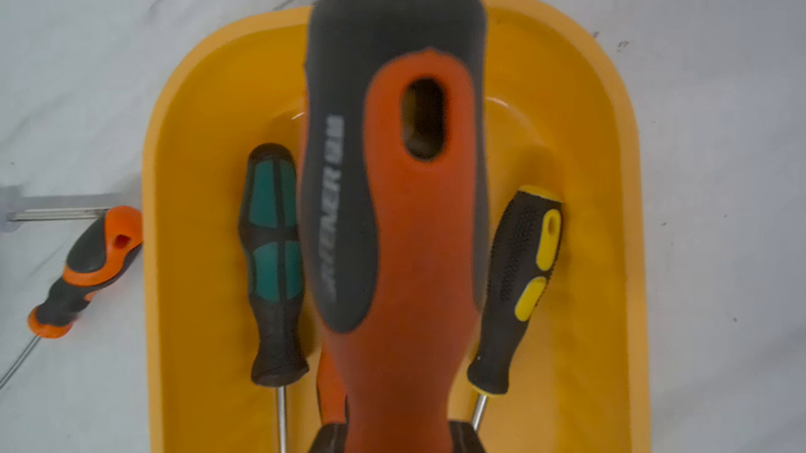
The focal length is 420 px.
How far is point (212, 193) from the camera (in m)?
0.179
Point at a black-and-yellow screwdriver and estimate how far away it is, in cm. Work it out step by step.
Pixel: (527, 235)
Opposite edges: (491, 395), (538, 188)
Apparent span = √((538 - 491)² + (395 - 188)²) = 212 px
Physical span ≈ 8.2 cm
Depth = focal length × physical span / apparent span = 420 × 8.2 / 212 = 16.2 cm
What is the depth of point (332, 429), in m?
0.089
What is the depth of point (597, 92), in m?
0.128
